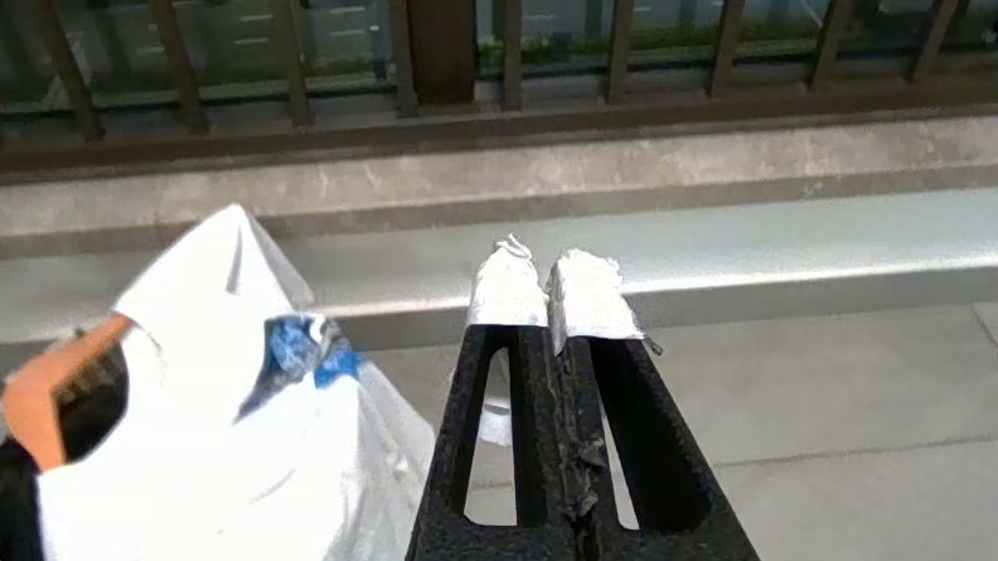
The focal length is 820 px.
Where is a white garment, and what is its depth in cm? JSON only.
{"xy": [227, 520], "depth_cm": 60.8}
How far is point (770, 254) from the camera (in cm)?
110.6
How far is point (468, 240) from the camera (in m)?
1.04
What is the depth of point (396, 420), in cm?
67.1
